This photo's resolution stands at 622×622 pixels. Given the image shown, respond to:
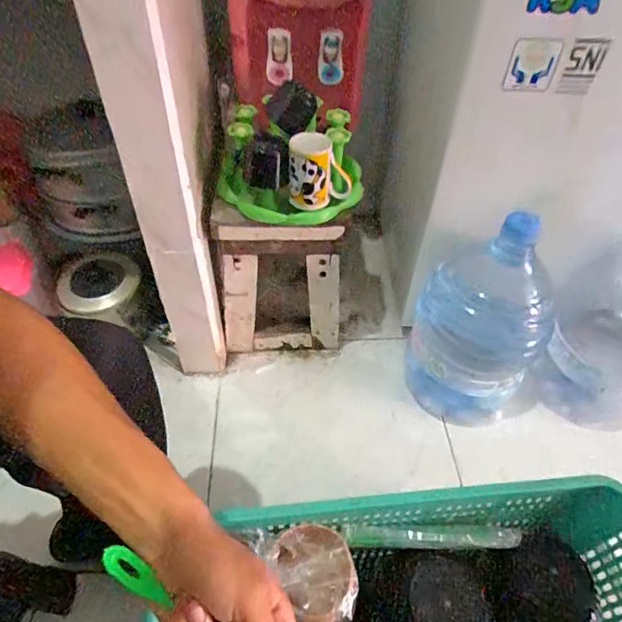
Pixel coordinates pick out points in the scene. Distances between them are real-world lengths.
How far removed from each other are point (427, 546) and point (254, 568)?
1.251 ft

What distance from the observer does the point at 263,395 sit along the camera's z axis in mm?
1026

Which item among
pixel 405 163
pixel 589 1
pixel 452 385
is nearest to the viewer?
pixel 589 1

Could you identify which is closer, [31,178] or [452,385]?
[452,385]

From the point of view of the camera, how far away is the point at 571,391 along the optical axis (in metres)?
1.008

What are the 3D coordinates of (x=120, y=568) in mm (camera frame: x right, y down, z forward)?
(-129, 175, 304)

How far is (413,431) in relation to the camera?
947 millimetres

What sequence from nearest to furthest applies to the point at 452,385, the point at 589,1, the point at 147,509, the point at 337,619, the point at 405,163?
the point at 147,509, the point at 337,619, the point at 589,1, the point at 452,385, the point at 405,163

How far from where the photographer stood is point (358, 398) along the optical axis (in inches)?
40.46

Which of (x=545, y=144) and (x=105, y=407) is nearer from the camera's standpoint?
(x=105, y=407)

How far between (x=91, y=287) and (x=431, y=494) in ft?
2.908

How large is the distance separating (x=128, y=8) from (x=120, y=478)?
0.506m

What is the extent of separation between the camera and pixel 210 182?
802mm

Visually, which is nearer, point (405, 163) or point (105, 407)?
point (105, 407)

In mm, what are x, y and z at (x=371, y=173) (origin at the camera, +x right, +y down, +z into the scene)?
(168, -382, 1243)

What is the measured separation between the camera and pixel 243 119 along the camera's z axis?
79.1 cm

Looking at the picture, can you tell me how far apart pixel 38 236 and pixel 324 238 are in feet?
2.331

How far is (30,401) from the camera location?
326 millimetres

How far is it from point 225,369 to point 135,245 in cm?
35.2

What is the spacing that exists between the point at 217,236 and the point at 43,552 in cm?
66.3

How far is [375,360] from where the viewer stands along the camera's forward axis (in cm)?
109.5

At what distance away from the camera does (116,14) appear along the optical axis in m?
0.513

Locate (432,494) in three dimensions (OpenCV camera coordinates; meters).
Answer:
(0.157, 0.236, 0.576)
